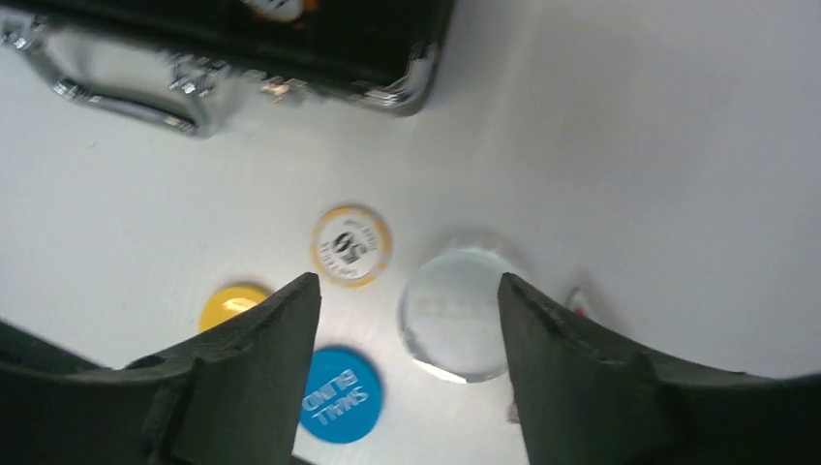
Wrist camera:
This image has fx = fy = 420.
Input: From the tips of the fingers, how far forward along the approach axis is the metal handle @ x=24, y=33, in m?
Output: approx. 0.114 m
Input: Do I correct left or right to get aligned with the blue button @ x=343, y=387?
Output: left
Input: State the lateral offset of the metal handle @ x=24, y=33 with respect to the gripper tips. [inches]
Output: left: 7.1 in
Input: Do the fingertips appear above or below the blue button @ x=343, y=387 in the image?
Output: above
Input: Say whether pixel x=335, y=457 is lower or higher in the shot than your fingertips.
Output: lower
